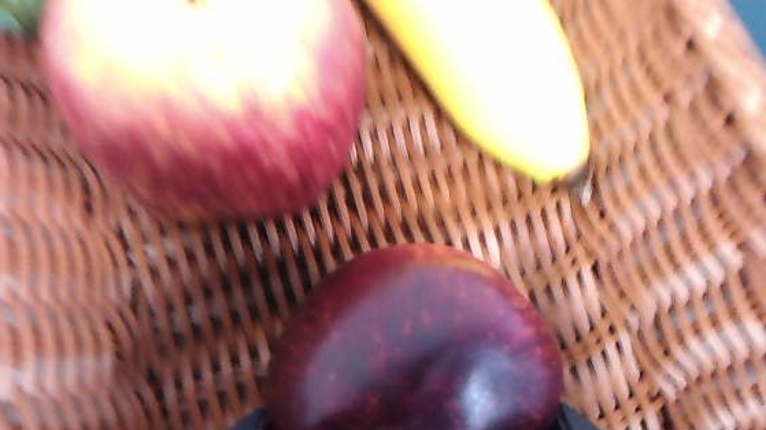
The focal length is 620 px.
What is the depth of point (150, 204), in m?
0.15
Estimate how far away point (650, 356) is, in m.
0.17
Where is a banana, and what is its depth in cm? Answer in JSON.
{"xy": [467, 14], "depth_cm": 16.1}
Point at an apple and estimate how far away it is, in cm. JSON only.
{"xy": [206, 67], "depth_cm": 12.2}
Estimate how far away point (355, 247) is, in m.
0.18
